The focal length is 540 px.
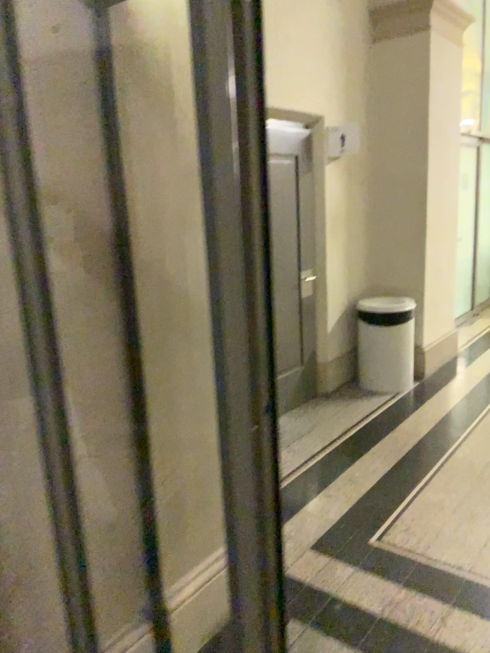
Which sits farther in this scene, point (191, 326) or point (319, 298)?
point (319, 298)

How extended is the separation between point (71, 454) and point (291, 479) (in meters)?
2.02

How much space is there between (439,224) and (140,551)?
13.4ft

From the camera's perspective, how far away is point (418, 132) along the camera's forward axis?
169 inches

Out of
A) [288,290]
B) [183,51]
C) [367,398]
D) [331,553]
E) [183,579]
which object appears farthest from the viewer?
[367,398]

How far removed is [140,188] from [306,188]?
2.49m

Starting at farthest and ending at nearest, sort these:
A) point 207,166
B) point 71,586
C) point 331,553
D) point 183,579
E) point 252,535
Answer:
point 331,553 → point 183,579 → point 252,535 → point 71,586 → point 207,166

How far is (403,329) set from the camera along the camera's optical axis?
4352 millimetres

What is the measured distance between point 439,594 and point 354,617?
1.22 ft

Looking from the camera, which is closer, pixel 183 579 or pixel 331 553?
pixel 183 579

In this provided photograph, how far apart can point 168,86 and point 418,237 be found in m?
3.31

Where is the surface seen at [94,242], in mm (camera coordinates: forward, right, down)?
(1485, -410, -211)

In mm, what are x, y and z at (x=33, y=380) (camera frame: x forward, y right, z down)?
(1072, -417, 120)

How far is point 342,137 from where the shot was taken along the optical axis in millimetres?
4297

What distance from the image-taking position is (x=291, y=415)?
415 cm

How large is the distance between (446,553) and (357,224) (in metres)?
2.94

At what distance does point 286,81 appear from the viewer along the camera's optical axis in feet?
11.8

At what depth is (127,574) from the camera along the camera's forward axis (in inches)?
68.1

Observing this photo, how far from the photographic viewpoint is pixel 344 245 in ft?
14.8

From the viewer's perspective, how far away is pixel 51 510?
44.5 inches

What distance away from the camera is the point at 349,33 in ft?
13.9

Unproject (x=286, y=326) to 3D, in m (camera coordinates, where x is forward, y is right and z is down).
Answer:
(4.09, 0.32, 0.05)

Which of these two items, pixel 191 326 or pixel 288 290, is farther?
pixel 288 290
